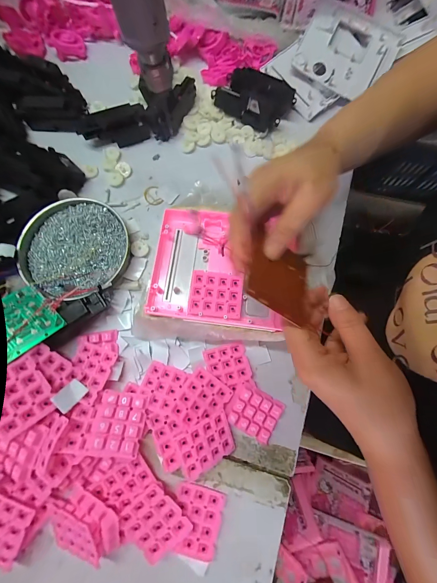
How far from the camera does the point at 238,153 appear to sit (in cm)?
36.9

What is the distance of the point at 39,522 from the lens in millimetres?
240

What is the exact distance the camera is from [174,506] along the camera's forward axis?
238 mm

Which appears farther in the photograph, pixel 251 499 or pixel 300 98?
pixel 300 98

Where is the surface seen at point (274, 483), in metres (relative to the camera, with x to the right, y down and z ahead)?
(0.059, 0.205, 0.259)

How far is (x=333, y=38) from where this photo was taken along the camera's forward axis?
1.235ft

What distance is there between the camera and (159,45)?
17.2 cm

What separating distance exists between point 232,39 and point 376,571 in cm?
107.7

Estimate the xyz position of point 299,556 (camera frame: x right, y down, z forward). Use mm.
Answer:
(180, 586, 538)

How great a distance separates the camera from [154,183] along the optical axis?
357 mm

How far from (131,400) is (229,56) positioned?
1.731 feet

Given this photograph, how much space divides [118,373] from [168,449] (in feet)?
0.326

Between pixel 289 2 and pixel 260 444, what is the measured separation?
2.183 feet

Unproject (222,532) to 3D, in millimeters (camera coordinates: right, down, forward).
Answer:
(4, 244, 246)

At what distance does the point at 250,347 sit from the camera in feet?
0.975

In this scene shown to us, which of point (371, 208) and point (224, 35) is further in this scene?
point (371, 208)

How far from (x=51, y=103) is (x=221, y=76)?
254mm

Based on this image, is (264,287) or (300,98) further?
(300,98)

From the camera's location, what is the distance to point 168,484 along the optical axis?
25.8cm

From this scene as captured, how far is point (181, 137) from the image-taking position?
376 millimetres

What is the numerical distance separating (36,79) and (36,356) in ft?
1.362

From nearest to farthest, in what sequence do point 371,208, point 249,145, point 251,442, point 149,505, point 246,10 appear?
point 149,505, point 251,442, point 249,145, point 246,10, point 371,208

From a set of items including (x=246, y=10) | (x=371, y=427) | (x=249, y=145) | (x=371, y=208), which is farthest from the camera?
(x=371, y=208)
